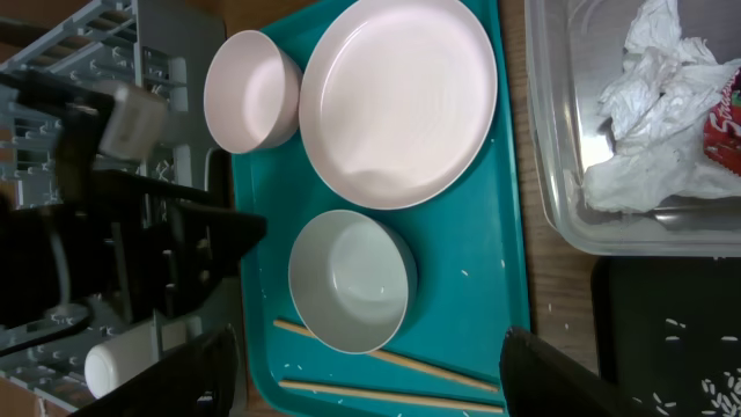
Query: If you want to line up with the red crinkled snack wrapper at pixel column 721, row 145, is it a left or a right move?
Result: right
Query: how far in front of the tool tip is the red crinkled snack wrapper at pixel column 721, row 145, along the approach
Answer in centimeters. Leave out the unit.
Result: 11.2
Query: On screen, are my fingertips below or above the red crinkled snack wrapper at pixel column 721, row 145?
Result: below
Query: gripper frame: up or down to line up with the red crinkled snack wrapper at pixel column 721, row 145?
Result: up
